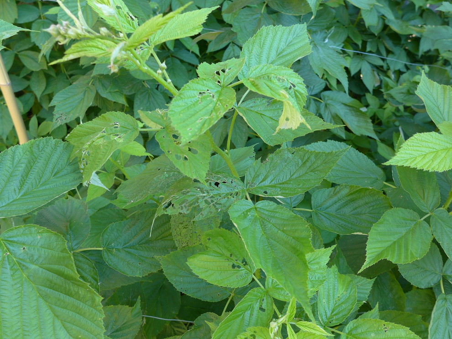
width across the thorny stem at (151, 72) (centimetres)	0.5
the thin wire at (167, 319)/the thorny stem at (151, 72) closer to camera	thorny stem
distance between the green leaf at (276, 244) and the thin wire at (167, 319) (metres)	0.259
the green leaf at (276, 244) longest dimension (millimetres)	103
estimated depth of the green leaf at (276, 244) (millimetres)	339
